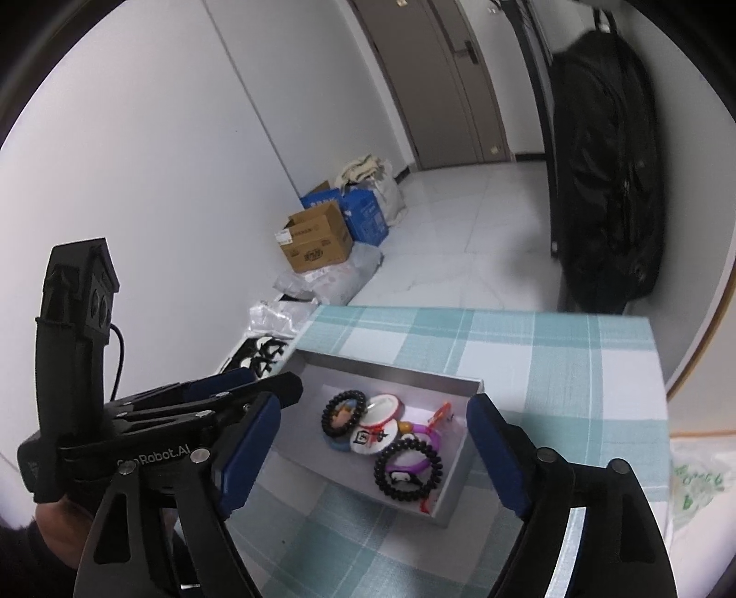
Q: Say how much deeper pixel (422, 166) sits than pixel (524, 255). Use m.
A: 1.281 m
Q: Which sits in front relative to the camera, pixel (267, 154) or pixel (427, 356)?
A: pixel (427, 356)
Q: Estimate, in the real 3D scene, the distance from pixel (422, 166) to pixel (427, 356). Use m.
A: 2.488 m
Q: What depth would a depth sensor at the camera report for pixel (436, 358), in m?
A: 0.288 m
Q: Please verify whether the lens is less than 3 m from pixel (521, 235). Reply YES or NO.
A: YES
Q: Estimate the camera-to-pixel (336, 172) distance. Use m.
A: 1.529 m
